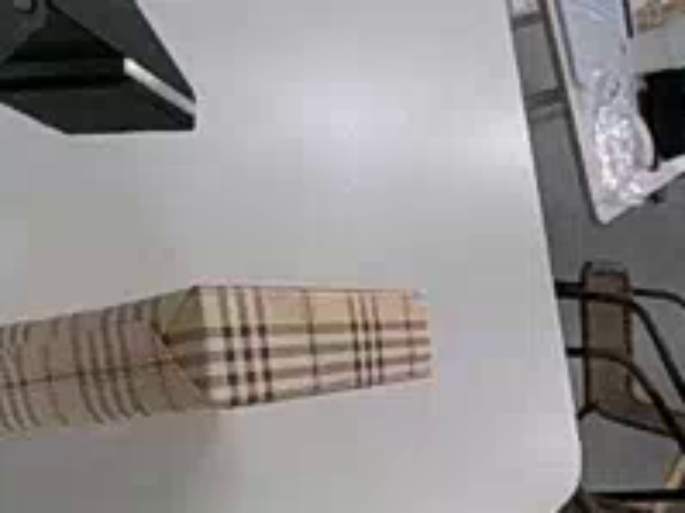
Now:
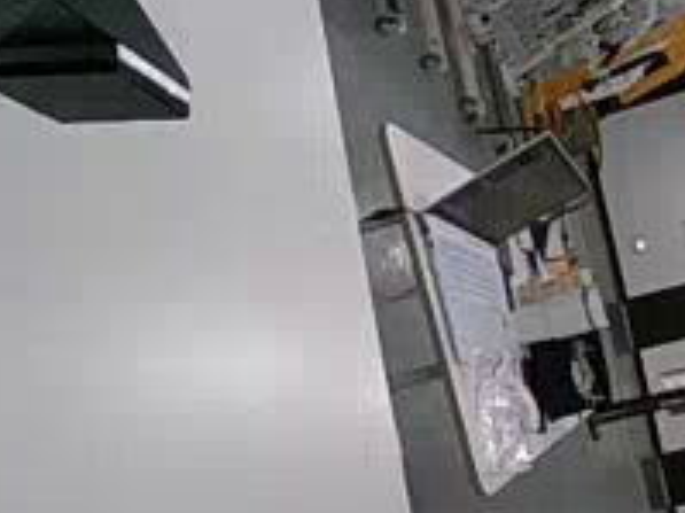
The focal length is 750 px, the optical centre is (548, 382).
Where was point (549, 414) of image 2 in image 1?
[662, 152]
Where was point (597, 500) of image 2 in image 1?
out of view
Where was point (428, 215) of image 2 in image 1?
out of view
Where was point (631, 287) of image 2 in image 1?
out of view
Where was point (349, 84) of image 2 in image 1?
out of view
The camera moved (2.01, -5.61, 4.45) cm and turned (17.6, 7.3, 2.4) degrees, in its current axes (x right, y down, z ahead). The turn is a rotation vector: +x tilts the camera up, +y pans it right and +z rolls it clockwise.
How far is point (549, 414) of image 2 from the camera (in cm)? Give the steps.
Match in image 1: (662, 152)
Lens distortion: small
Without the rotation = (662, 152) rotated by (-17.6, -7.3, -2.4) degrees = (558, 388)
Shift in y = 388 - 414 = -26 px
Pixels from centre = 388 - 382 = 6 px
Depth = (focal length * move down - pixels from centre * move ahead) / shift = (750 * (-5.61) - 6 * 4.45) / (-26) = (-4207.5 - 26.7) / (-26) = -4234.2 / (-26) = 162.9 cm
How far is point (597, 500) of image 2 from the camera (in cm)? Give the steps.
Match in image 1: out of view, so can't triangulate
Estimated depth: about 645.1 cm
